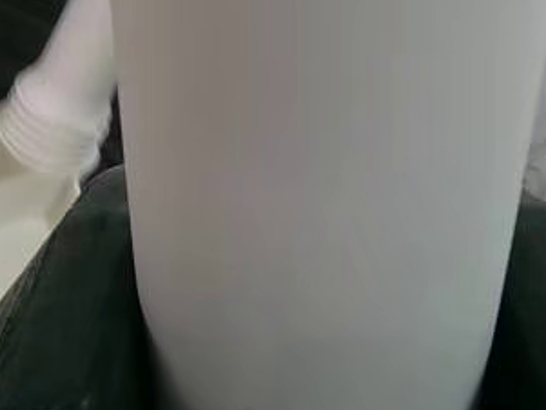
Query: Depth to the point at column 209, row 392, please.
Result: around 0.063m
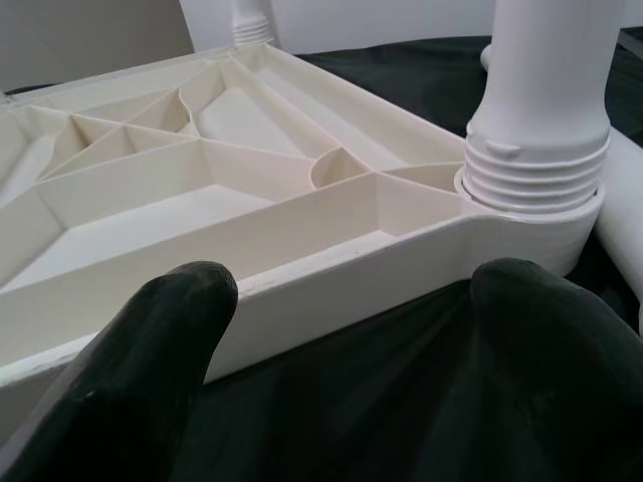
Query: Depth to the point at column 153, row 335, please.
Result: around 0.066m
